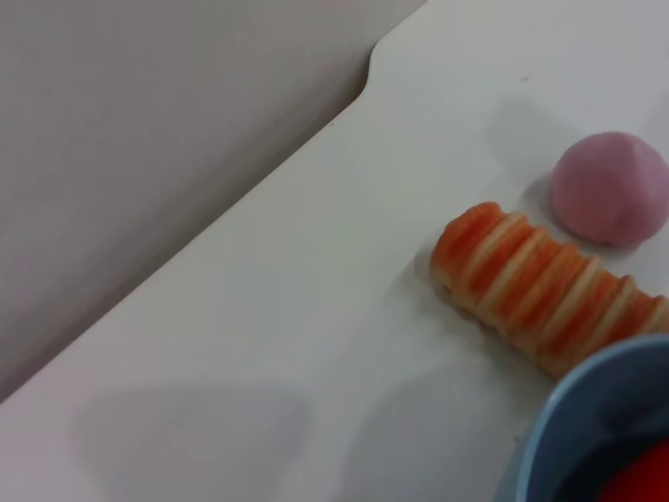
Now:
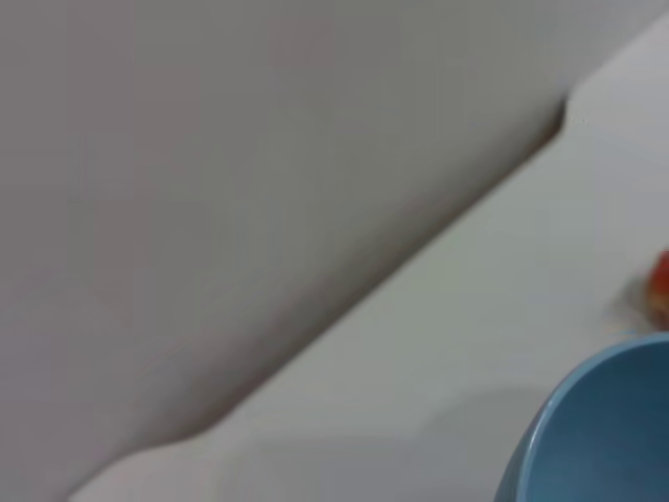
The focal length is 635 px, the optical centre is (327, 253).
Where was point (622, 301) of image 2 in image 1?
[412, 275]
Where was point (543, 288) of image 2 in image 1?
[337, 262]
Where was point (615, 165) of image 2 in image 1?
[415, 131]
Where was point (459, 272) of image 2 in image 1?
[252, 246]
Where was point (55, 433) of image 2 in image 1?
out of view
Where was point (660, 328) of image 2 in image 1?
[446, 302]
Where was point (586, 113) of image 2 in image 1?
[391, 73]
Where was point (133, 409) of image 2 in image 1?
out of view
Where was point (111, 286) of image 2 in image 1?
out of view
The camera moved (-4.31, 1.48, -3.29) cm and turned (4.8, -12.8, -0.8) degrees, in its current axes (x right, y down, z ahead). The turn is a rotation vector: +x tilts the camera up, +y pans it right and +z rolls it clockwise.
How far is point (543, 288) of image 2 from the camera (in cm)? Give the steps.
In image 1: (337, 262)
Lens distortion: small
With the camera's turn undone = (337, 262) rotated by (-4.8, 12.8, 0.8) degrees = (482, 318)
Disparity in x = 482 − 543 = -61 px
Pixels from centre = 482 − 327 = 155 px
Depth = (focal length × move right − pixels from centre × move ahead) ÷ disparity = (635 × (-4.31) − 155 × (-3.29)) ÷ (-61) = (-2736.85 − (-509.95)) ÷ (-61) = -2226.9 ÷ (-61) = 36.5 cm
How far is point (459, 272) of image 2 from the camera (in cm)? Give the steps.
In image 1: (252, 246)
Lens distortion: small
With the camera's turn undone = (252, 246) rotated by (-4.8, 12.8, 0.8) degrees = (394, 299)
Disparity in x = 394 − 459 = -65 px
Pixels from centre = 394 − 327 = 67 px
Depth = (focal length × move right − pixels from centre × move ahead) ÷ disparity = (635 × (-4.31) − 67 × (-3.29)) ÷ (-65) = (-2736.85 − (-220.43)) ÷ (-65) = -2516.42 ÷ (-65) = 38.7 cm
